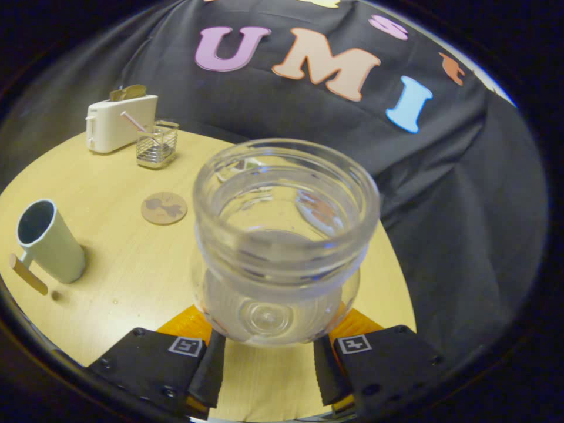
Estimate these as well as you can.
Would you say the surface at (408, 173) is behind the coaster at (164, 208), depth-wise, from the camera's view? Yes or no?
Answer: Yes.
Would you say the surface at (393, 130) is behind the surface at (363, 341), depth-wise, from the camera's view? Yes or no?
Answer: Yes.
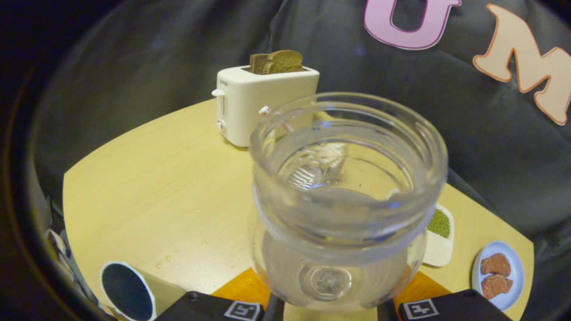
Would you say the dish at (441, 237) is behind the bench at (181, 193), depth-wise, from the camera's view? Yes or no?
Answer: No.
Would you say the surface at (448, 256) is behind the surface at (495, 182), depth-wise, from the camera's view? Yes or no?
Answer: No.
